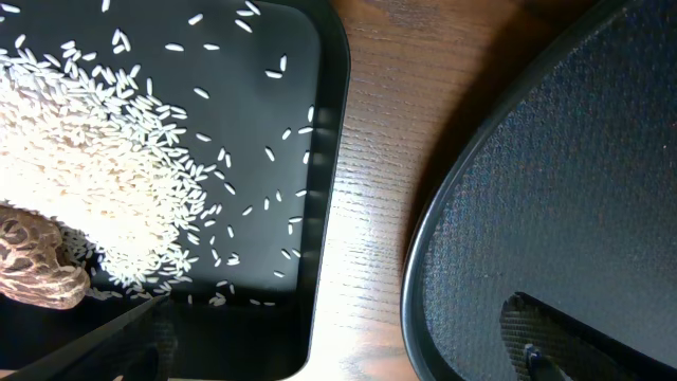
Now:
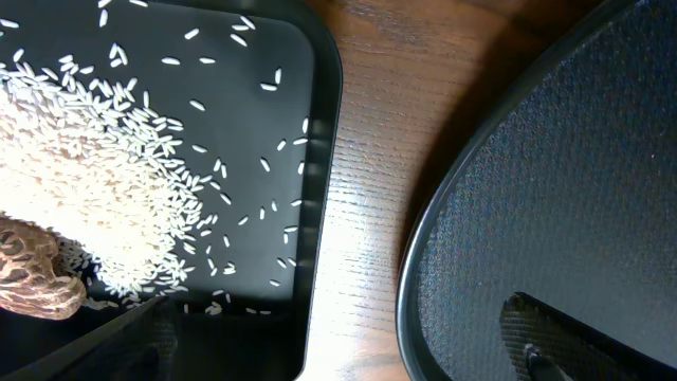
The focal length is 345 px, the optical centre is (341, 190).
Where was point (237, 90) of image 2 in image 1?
[242, 77]
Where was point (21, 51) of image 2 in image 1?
[23, 36]
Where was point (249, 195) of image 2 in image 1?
[253, 185]
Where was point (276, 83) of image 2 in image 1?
[281, 70]
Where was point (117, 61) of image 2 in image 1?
[120, 48]
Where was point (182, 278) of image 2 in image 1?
[186, 269]
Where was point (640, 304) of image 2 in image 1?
[647, 298]
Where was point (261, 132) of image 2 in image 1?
[266, 122]
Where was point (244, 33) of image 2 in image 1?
[249, 18]
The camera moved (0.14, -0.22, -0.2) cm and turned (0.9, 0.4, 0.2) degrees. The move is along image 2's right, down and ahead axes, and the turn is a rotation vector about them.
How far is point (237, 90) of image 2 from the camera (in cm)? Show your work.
Match in image 1: (242, 77)
Lens distortion: small
With the camera's turn undone = (242, 77) rotated by (-0.9, -0.4, -0.2) degrees = (240, 83)
Parallax in y = 83 - 90 = -7 px, too small to triangulate
Depth ≈ 14.5 cm
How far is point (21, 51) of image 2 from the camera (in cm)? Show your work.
Match in image 1: (23, 36)
Lens distortion: small
With the camera's turn undone = (23, 36) rotated by (-0.9, -0.4, -0.2) degrees = (20, 43)
Parallax in y = 43 - 51 = -8 px, too small to triangulate
Depth ≈ 13.4 cm
